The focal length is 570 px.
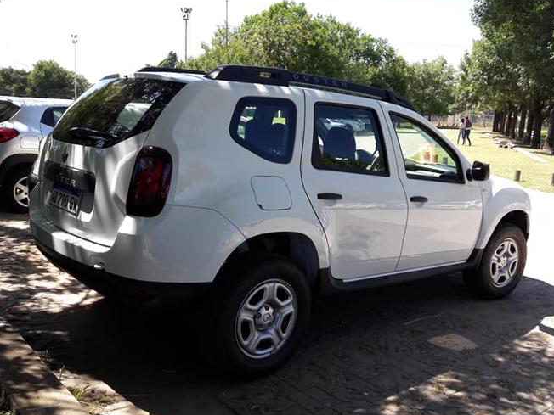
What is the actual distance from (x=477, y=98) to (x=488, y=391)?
45408 mm

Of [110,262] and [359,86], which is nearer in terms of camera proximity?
[110,262]

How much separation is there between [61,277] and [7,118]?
12.2 ft

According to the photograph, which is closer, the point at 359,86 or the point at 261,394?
the point at 261,394

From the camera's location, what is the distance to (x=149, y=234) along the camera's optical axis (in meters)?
3.17

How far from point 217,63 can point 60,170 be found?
39094mm

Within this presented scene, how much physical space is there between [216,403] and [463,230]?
2.76 metres

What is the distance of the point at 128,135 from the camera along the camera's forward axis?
3.42 metres

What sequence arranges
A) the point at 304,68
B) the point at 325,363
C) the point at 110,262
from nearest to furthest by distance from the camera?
the point at 110,262, the point at 325,363, the point at 304,68

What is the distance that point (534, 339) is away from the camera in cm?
457

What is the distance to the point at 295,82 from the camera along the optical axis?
4.06 metres

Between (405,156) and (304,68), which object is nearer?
(405,156)

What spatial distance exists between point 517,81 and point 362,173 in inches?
1242

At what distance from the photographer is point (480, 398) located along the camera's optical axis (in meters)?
3.54

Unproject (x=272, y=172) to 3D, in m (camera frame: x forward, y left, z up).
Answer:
(3.60, 0.03, 0.22)

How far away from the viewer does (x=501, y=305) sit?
5.41 m

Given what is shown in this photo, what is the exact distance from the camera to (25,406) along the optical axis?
9.43 ft

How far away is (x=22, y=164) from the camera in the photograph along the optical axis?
786cm

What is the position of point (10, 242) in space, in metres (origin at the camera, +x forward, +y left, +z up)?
(6.51, 3.00, -0.39)

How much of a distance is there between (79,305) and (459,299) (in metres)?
3.51

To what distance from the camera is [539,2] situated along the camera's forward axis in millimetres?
28089

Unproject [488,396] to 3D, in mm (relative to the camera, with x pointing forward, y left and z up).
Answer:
(3563, -1344, -1205)

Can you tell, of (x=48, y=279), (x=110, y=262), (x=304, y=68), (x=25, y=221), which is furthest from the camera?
(x=304, y=68)
